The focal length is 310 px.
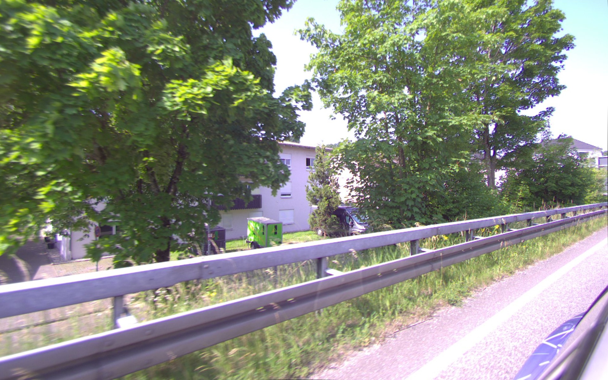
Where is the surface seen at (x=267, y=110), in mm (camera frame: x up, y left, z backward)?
(1136, 512, -4901)

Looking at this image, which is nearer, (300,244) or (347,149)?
(347,149)

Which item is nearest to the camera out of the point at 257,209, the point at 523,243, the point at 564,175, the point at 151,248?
the point at 523,243

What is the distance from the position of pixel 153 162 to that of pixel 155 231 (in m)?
1.42

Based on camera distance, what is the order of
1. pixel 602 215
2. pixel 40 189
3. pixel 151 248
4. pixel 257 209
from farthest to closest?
pixel 257 209, pixel 151 248, pixel 602 215, pixel 40 189

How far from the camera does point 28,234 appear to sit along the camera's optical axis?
3.72 meters

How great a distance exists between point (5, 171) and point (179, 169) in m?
2.26

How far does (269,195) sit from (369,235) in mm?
22472

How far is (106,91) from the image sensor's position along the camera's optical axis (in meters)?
3.26

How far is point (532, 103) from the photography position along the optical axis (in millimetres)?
14919

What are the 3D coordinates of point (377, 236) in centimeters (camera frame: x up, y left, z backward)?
(-129, -211, -850)

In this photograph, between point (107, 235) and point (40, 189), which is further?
point (107, 235)

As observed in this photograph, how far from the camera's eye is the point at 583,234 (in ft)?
32.5

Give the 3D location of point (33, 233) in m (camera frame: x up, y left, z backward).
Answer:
(-0.54, 3.16, -3.72)

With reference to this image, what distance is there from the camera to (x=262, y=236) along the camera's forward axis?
20701 mm

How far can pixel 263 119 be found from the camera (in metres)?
5.09

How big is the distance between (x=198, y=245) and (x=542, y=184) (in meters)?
19.8

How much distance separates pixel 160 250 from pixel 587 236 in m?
22.6

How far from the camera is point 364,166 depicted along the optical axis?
8479mm

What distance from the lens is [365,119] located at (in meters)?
8.26

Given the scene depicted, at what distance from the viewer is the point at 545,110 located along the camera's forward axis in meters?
14.1

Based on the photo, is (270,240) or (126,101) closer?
(126,101)

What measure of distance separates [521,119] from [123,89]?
15.8m
